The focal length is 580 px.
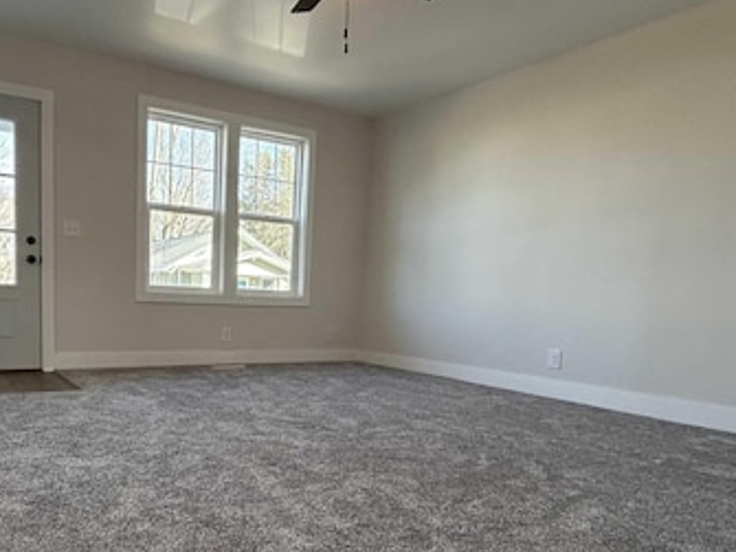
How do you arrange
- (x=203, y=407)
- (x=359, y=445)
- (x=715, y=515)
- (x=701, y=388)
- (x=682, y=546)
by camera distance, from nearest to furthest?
(x=682, y=546) → (x=715, y=515) → (x=359, y=445) → (x=203, y=407) → (x=701, y=388)

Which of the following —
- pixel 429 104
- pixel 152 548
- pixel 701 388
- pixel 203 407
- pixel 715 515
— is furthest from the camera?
pixel 429 104

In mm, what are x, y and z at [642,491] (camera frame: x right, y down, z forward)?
(970, 809, 2327)

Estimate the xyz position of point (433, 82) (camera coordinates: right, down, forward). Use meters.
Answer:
(0.45, -1.53, 5.26)

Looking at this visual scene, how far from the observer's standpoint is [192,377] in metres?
4.14

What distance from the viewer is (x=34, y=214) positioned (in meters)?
4.01

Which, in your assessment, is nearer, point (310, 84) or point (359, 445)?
point (359, 445)

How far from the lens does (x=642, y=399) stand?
4136mm

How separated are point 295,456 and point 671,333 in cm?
276

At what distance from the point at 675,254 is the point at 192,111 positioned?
362cm

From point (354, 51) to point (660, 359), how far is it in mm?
2908

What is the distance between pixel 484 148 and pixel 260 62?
1.93 metres

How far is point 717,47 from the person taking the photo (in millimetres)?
4096

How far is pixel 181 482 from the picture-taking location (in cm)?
184

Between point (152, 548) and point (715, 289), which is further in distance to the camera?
point (715, 289)

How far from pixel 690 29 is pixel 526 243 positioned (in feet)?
5.01

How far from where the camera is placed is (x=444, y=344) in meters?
5.35

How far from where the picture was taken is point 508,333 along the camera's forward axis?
16.1 ft

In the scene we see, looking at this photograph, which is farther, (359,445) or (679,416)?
(679,416)

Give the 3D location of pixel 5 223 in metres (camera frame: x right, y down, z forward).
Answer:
(-2.67, -0.41, 3.89)

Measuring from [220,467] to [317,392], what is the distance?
186 cm

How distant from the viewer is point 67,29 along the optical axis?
3.94 meters

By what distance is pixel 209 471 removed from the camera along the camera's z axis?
78.4 inches
